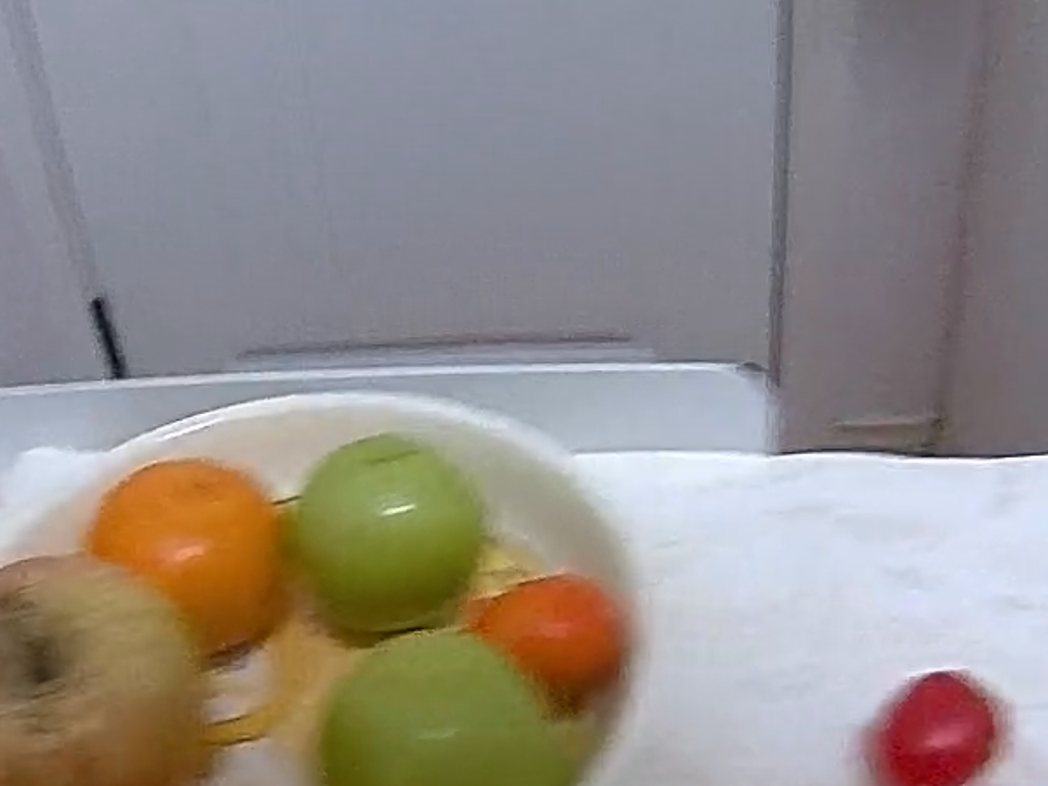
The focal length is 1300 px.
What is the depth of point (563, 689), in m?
0.312
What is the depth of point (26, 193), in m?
1.253
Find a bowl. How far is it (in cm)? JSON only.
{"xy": [536, 505], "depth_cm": 36.9}
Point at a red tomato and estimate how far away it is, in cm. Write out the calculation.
Location: (941, 724)
Endpoints: (891, 701), (971, 781)
Size in pixels = √((971 - 891)² + (781 - 701)²) = 113 px
Real size ≈ 2.8 cm
Depth = focal length · real size / size in pixels = 1300 · 2.8 / 113 = 32.2 cm
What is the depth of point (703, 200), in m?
1.294
